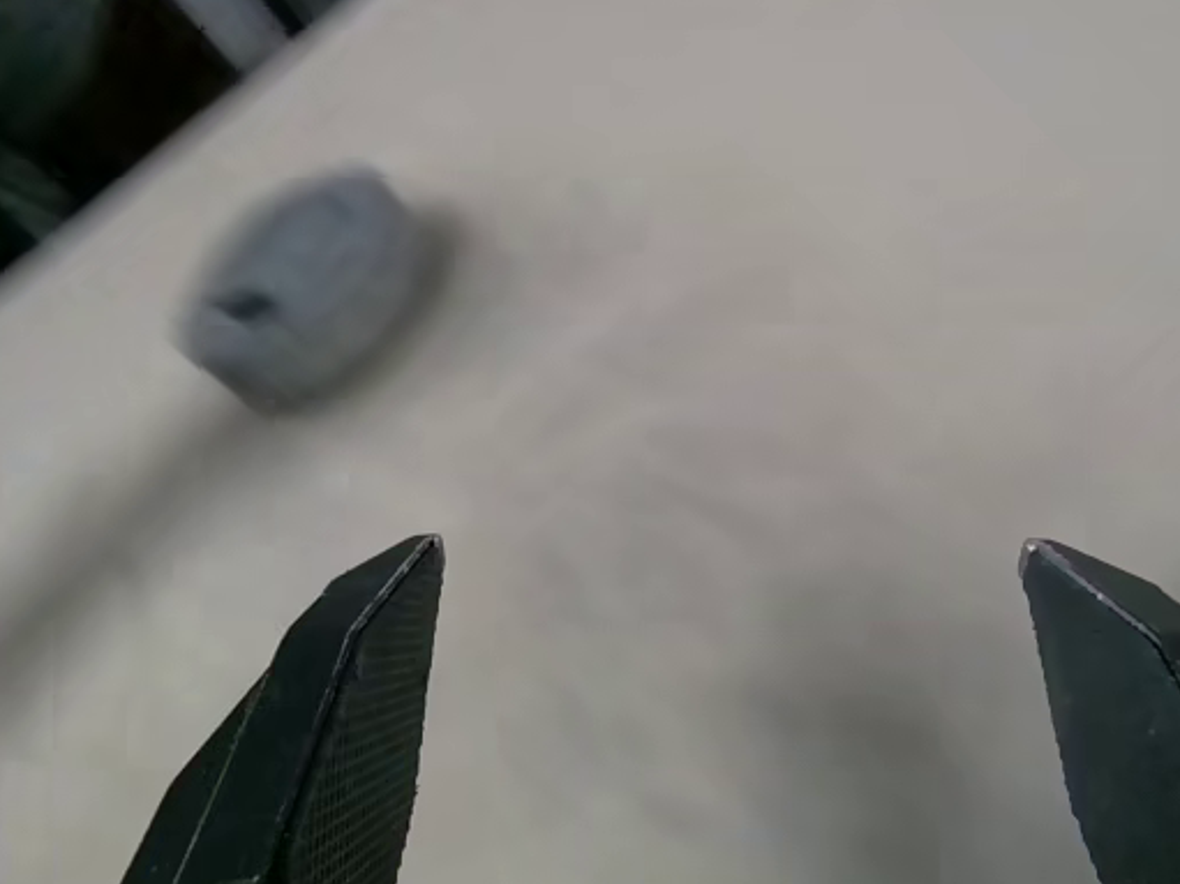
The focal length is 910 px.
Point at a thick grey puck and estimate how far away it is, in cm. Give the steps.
Position in the image: (305, 287)
Opposite edges: (215, 375), (400, 202)
Span in the image = √((400 - 215)² + (375 - 202)²) = 253 px
Real span ≈ 8.5 cm
Depth = focal length · real span / span in the image = 910 · 8.5 / 253 = 30.6 cm
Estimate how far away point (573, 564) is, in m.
0.195
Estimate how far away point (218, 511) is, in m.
0.286
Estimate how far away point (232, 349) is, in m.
0.298
